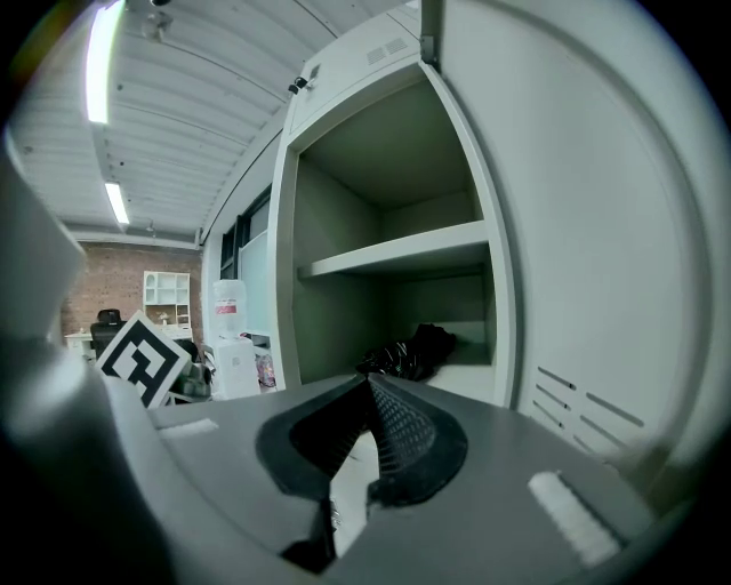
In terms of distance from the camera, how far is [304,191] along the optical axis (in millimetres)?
283

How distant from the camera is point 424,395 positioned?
7.6 cm

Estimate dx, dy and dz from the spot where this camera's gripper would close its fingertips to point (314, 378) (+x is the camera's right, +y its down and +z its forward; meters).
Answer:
(-0.085, 0.102, 0.171)

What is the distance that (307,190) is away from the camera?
291 mm

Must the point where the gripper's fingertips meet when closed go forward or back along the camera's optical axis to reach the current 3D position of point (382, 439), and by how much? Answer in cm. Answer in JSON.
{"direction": "back", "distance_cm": 2.2}

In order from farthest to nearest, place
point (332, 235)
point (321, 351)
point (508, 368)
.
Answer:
1. point (332, 235)
2. point (321, 351)
3. point (508, 368)

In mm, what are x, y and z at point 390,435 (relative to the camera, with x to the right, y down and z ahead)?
(13, 80, 78)

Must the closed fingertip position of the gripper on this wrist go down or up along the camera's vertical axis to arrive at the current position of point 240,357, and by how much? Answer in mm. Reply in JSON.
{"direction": "down", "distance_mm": 441}

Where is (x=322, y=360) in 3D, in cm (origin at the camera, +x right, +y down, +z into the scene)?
(-8.2, 12.9, 30.0)

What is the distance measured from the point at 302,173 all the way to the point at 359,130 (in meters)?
0.126

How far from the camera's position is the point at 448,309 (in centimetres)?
46.2

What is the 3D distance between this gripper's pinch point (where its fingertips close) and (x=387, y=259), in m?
0.125

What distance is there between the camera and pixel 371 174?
34.6cm

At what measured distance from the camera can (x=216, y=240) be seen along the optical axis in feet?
8.922

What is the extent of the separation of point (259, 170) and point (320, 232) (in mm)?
2141

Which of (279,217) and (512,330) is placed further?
(279,217)

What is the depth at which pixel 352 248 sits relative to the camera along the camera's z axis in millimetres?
413

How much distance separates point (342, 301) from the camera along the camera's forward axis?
0.364 meters

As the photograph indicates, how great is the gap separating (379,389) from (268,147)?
2.200 metres

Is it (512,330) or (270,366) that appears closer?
(512,330)

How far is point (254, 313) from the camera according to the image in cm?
207.6

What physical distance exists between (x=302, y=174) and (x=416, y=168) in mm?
242

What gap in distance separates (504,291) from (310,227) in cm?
30.8

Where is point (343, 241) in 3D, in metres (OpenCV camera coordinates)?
(-0.055, -0.112, 0.384)

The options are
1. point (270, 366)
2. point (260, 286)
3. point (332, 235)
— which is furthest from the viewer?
point (260, 286)

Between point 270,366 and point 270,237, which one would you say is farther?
point 270,366

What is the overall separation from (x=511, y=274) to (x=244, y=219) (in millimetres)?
3383
